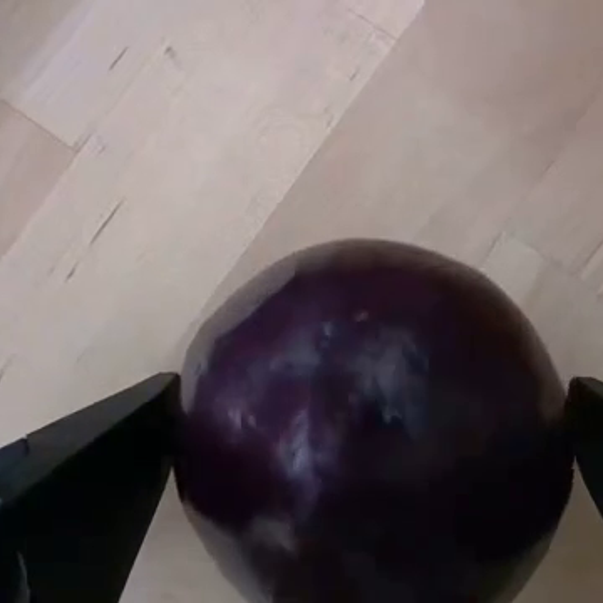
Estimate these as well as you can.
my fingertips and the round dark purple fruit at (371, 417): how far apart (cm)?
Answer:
Approximately 3.7 centimeters
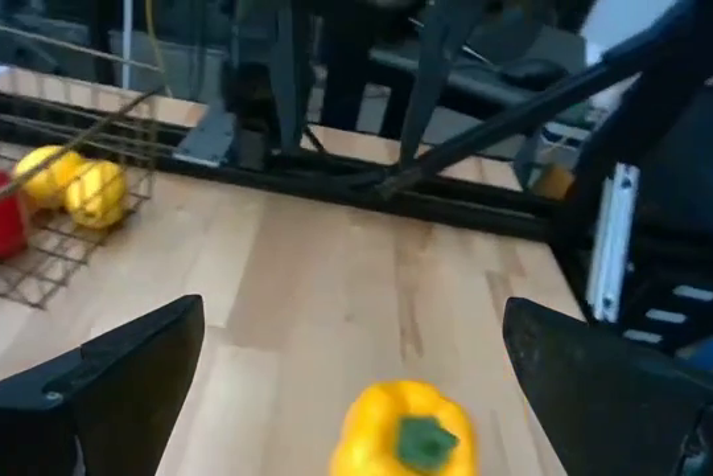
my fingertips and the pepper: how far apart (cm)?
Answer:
Approximately 13.6 centimeters
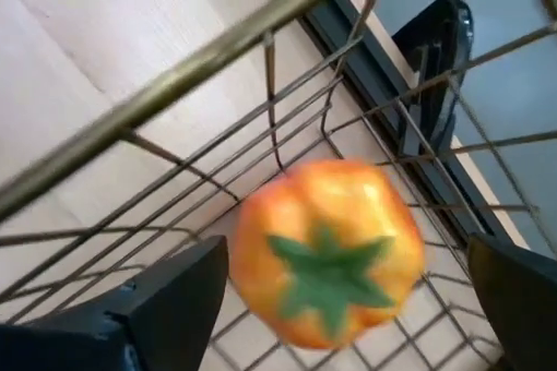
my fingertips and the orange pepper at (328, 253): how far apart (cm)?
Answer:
Approximately 0.8 centimeters
